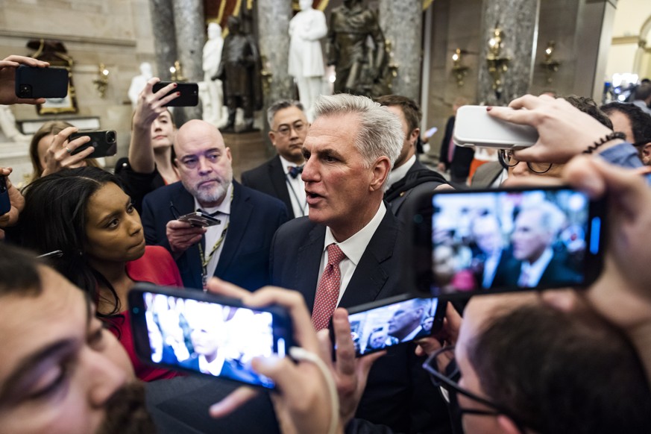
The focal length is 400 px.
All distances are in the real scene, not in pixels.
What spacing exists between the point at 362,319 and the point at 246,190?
1.98 meters

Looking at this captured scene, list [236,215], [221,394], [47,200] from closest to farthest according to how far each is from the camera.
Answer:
[221,394] → [47,200] → [236,215]

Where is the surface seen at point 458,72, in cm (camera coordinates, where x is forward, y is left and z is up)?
(1069, -353, 381)

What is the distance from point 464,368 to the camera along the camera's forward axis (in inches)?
29.4

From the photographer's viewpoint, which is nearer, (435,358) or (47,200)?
(435,358)

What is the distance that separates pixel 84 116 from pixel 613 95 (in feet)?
44.7

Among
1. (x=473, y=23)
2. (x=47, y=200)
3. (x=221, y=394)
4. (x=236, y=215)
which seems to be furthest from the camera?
(x=473, y=23)

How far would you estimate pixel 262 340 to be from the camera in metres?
0.67

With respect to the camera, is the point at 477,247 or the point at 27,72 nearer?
the point at 477,247

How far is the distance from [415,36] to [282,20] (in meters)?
3.05

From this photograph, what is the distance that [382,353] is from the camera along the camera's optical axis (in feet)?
3.03

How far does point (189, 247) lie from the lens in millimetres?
2377

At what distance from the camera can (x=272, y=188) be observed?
3693mm

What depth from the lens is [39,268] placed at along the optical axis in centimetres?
69

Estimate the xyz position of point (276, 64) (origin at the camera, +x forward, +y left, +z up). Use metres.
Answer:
(8.77, 1.07, 3.30)

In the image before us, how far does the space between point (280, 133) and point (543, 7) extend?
9409 millimetres

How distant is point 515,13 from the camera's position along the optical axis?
6188mm

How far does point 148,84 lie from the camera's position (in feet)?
7.11

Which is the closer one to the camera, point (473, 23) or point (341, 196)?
point (341, 196)

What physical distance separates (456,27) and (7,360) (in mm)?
12225

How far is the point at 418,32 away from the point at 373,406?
7.22m

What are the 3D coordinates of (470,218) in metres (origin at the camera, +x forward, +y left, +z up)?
(0.64, -0.23, 0.00)

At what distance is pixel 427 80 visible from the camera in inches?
463
